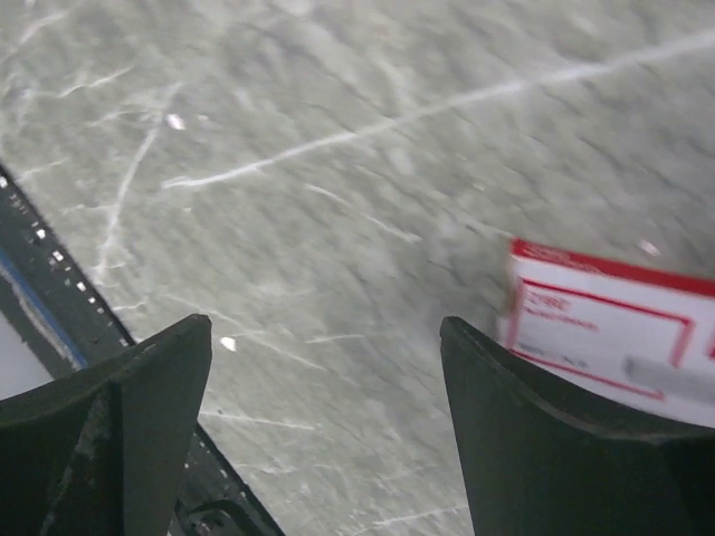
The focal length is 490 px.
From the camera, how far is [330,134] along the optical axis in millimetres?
163

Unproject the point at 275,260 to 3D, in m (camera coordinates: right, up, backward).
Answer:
(-0.034, 0.003, -0.199)

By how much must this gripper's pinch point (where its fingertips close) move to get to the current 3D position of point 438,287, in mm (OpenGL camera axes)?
(38, 11, -19)

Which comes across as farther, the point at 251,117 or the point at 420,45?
the point at 251,117

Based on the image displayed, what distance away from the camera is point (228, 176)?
0.192 metres

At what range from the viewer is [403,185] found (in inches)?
6.24

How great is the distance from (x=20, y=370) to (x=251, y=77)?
1.134ft

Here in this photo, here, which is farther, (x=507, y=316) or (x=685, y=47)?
(x=507, y=316)

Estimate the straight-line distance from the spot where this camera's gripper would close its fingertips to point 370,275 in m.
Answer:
0.038

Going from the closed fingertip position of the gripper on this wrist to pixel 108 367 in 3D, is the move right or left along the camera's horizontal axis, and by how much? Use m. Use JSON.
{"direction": "left", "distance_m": 0.040}

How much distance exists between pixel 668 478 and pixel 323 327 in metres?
0.160

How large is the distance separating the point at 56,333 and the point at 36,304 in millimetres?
23

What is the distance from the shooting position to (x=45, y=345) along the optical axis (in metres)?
0.331

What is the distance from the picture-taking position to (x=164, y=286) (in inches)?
9.56

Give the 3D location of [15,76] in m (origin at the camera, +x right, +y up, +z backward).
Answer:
(-0.168, 0.094, -0.230)

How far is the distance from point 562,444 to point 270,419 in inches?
7.94

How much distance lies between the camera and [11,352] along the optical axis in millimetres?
369

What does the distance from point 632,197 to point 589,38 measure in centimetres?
4.2

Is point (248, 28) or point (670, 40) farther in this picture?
point (248, 28)

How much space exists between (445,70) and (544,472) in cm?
10.8

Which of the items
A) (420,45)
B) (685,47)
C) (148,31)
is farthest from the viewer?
(148,31)

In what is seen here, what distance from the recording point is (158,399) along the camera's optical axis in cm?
10.6

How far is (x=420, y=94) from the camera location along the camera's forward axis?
143 mm

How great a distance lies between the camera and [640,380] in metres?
0.137

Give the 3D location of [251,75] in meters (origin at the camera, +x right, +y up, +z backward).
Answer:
(-0.037, 0.067, -0.167)

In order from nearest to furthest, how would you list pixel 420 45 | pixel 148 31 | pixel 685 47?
pixel 685 47
pixel 420 45
pixel 148 31

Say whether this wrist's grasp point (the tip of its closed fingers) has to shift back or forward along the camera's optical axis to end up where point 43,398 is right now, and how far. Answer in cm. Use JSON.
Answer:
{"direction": "back", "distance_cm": 6.7}
